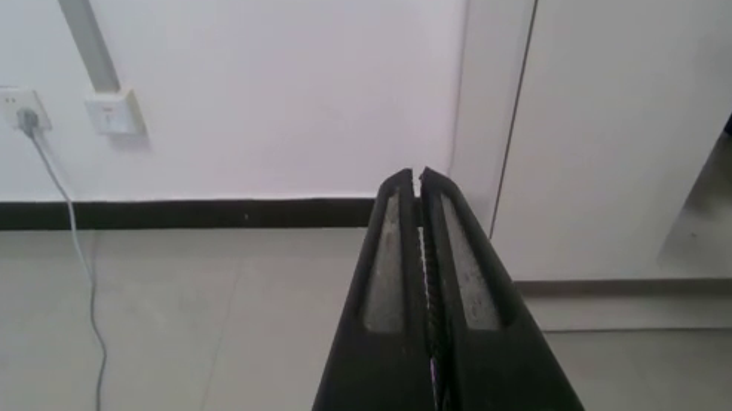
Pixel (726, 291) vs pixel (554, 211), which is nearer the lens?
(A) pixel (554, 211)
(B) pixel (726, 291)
A
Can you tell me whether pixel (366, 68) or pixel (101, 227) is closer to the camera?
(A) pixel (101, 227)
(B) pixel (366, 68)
B
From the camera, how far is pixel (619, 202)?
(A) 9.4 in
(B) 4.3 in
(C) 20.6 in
C
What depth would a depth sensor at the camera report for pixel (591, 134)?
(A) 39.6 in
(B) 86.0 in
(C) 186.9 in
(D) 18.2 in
D
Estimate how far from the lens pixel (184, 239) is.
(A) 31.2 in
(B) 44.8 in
A
